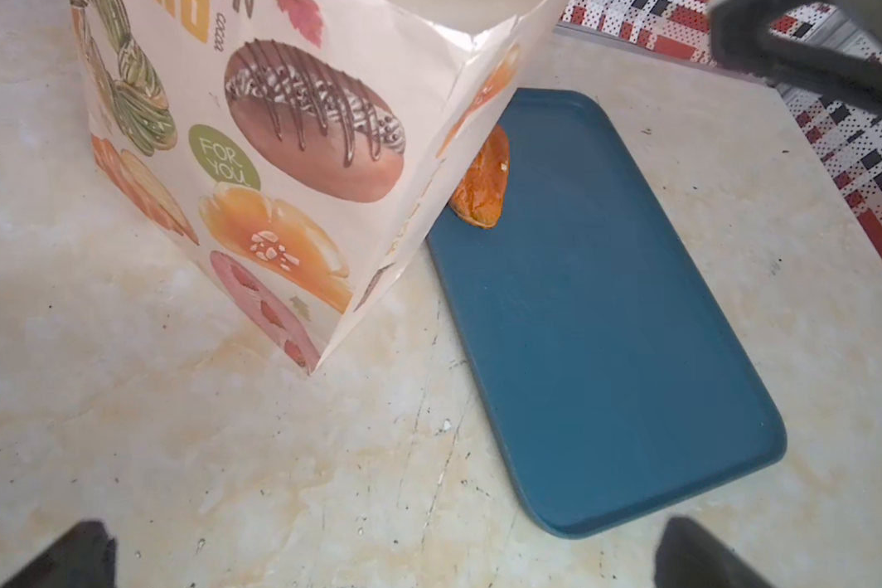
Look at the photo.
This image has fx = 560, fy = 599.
* **the paper bag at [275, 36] separation from fingertips:** 14.8 centimetres
* **the blue tray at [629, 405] depth (from camera):** 43.6 centimetres
* **the blue tray left-right relation to gripper:** Right
